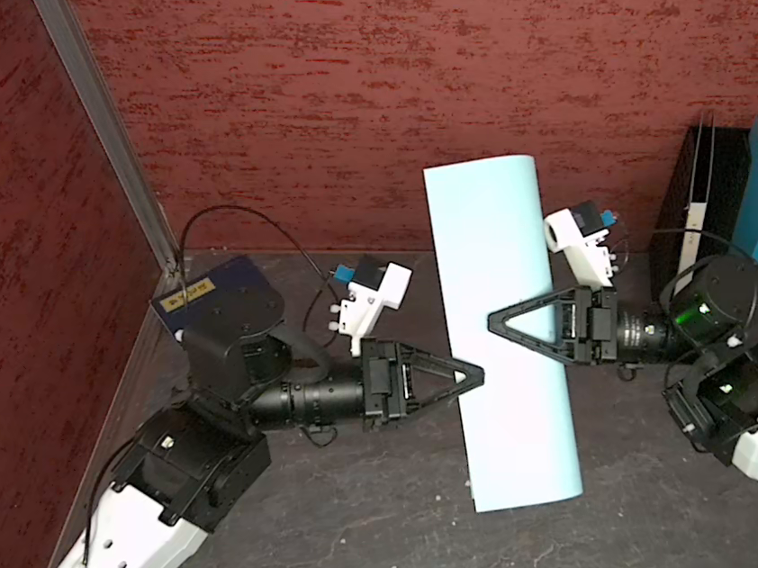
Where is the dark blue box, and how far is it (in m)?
(231, 302), 0.468 m
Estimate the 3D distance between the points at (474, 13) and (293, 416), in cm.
65.0
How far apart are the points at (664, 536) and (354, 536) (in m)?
0.43
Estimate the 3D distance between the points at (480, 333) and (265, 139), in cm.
68.6
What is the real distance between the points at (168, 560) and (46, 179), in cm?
68.2
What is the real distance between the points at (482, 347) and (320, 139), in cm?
65.5
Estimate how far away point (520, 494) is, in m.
0.55
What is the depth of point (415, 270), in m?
0.57
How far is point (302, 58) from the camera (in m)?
0.96
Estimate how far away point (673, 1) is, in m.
0.89
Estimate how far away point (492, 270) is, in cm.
56.5
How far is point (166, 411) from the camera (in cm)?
49.2
